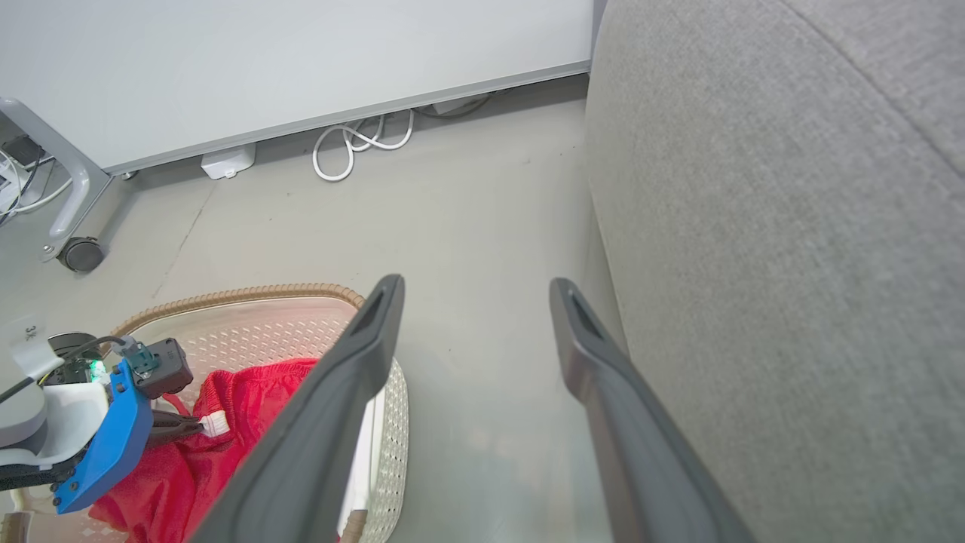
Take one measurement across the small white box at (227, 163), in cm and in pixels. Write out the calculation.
True size ≈ 9.6 cm
Opposite edges: (203, 169), (254, 157)
Size in the image = √((254 - 203)² + (169 - 157)²) = 52 px
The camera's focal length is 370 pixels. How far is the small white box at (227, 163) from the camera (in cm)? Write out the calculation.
Distance from the camera = focal length × true size / size in the image = 370 × 9.6 / 52 = 68.3 cm
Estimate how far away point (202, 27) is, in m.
0.490
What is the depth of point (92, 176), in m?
0.647
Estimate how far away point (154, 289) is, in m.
0.571
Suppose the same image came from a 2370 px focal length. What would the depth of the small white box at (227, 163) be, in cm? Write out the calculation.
Distance from the camera = focal length × true size / size in the image = 2370 × 9.6 / 52 = 437.5 cm
